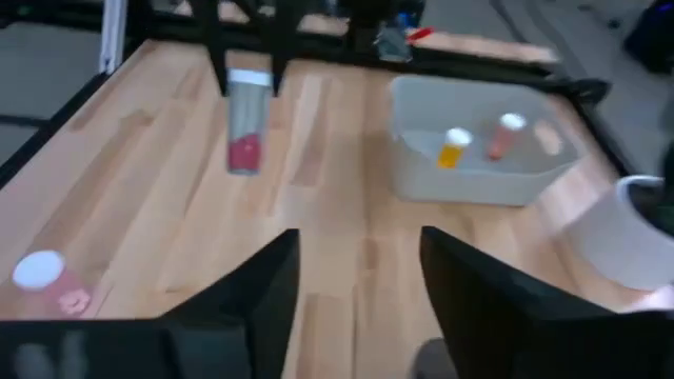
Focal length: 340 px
**Going straight to the small bottle located at (511,121) from the white cap located at (38,270), does the wrist move toward the image's left or right side?
Options: left | right**
right

**Sliding the white cap located at (38,270) away from the small bottle located at (511,121)? Push it left or right, as the camera sees it?
Options: left | right**
left

**Turn the image upside down: which of the white cap located at (38,270) or the small bottle located at (511,121) would now appear higher?
Options: the white cap | the small bottle**
the white cap

**A robot ignoring depth compares the image sizes of the small bottle located at (511,121) and the white cap located at (38,270). Would it underestimate or overestimate the true size of the small bottle located at (511,121) relative to the white cap located at (38,270)?
Options: underestimate | overestimate**
underestimate

